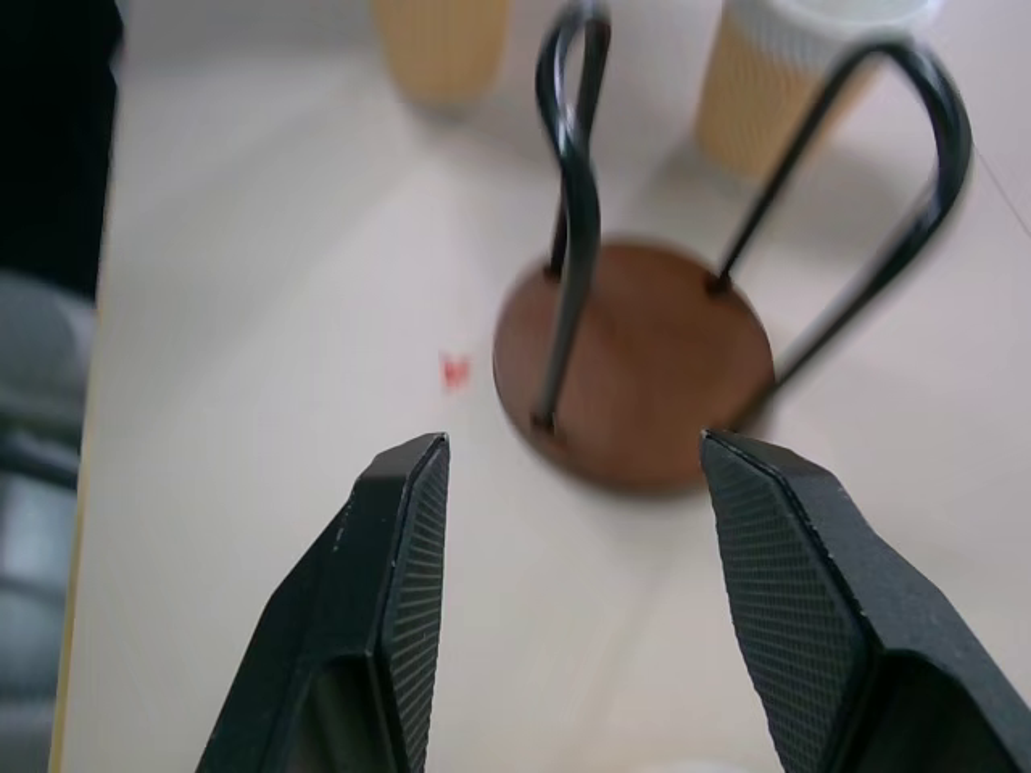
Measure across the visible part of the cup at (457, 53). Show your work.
True size ~ 5.0 cm
Endpoints: (384, 53), (501, 53)
Apparent size = 501 - 384 = 117 px
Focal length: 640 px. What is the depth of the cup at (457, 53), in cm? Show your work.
Depth = focal length * true size / apparent size = 640 * 5.0 / 117 = 27.4 cm
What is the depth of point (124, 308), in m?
0.243
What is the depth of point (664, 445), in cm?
22.5
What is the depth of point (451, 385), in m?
0.238
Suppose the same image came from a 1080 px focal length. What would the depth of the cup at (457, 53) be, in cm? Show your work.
Depth = focal length * true size / apparent size = 1080 * 5.0 / 117 = 46.2 cm
